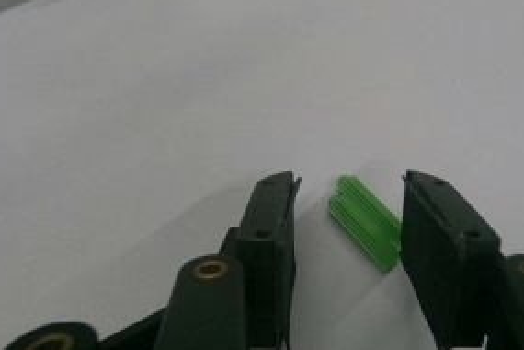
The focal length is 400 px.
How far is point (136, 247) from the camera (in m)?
0.108
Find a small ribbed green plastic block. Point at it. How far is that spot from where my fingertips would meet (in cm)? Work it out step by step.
Where the fingertips would meet: at (343, 209), depth ~ 11.4 cm
Small ribbed green plastic block: at (361, 214), depth ~ 11.7 cm
Ahead = object depth - fingertip depth = 11.7 - 11.4 = 0.3 cm
Right of the fingertips ~ 0.6 cm
Down from the fingertips ~ 0.2 cm
Total distance = sqrt(ahead**2 + right**2 + down**2) = sqrt(0.3**2 + 0.6**2 + 0.2**2) = 0.7 cm
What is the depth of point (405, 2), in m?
0.164
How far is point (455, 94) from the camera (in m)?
0.146
